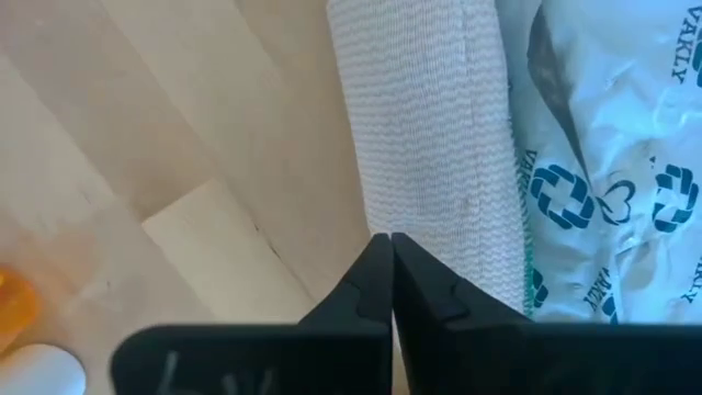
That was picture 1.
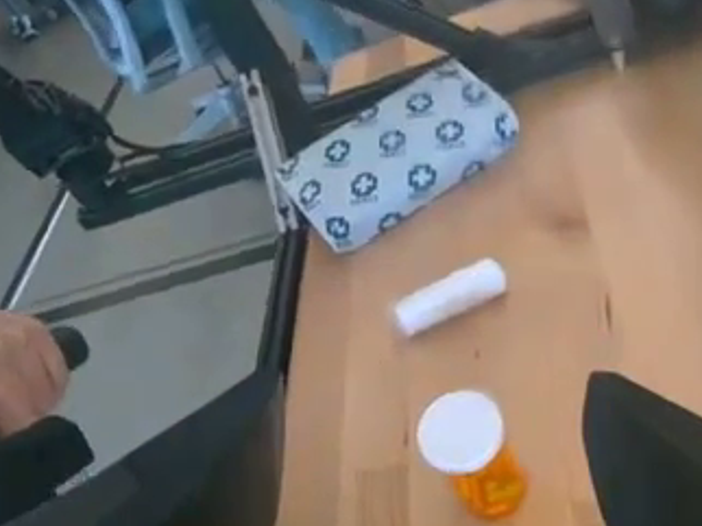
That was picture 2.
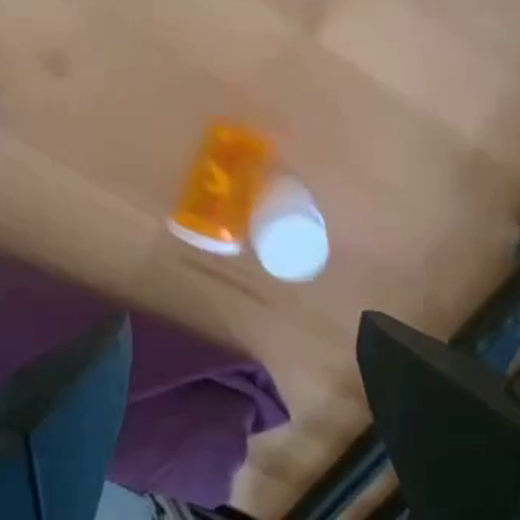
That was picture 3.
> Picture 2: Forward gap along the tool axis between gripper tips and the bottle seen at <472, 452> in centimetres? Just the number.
20.0
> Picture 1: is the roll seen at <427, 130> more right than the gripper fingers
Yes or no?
yes
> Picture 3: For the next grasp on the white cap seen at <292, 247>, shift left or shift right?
right
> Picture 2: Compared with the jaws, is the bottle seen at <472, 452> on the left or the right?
right
